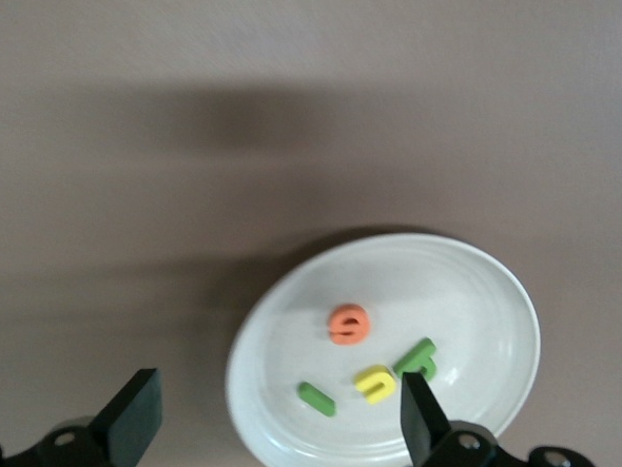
Between the spot at (590, 292) and the spot at (426, 166), the greater distance from the camera belongs to the spot at (590, 292).
From the lens, the beige plate located at (478, 283) is about 252 mm away.
The Euclidean distance from the spot at (532, 172) to the beige plate located at (478, 283) measures 74 mm.
